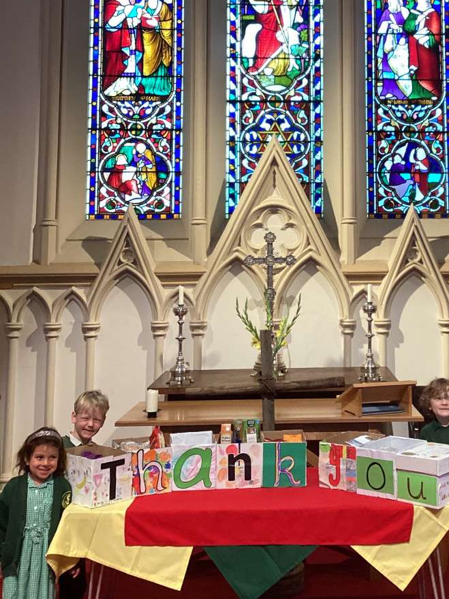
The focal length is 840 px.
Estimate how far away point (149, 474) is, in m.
3.43
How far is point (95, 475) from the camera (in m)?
3.29
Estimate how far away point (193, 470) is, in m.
3.47
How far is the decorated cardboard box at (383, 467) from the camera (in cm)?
336.1
